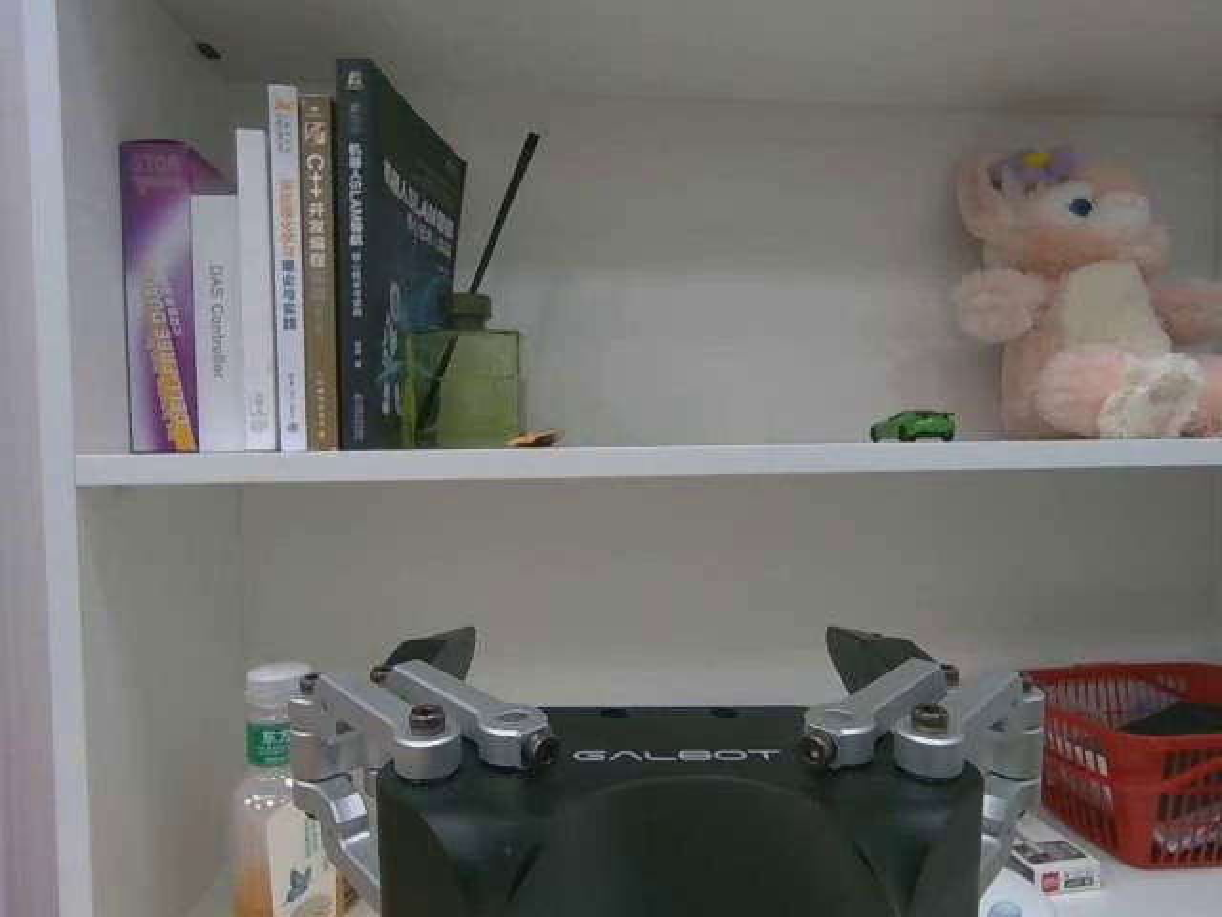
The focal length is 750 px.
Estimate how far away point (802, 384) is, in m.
0.720
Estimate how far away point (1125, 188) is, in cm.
63.3
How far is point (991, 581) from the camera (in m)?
0.747
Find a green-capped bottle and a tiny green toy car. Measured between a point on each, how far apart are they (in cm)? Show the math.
Green-capped bottle: at (277, 805), depth ≈ 46.4 cm
Tiny green toy car: at (915, 426), depth ≈ 55.6 cm
Offset across the image ≈ 49.6 cm
Depth offset = 55.6 − 46.4 = 9.2 cm
Distance = √(offset across the image² + depth offset²) = √(49.6² + 9.2²) = 50.4 cm
